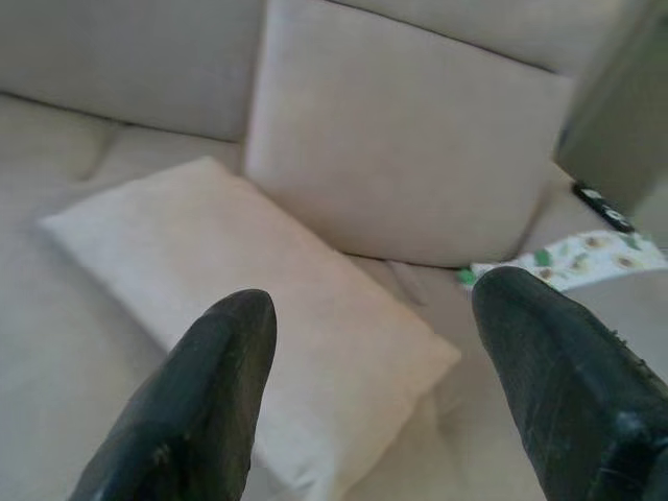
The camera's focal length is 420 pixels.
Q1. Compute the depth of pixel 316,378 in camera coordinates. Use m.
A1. roughly 0.427 m

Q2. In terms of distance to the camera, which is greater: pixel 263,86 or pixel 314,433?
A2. pixel 263,86

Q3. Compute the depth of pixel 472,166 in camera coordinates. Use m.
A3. roughly 0.794 m

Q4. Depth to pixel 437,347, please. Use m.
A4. roughly 0.548 m

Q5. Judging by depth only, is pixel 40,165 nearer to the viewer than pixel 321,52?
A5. no

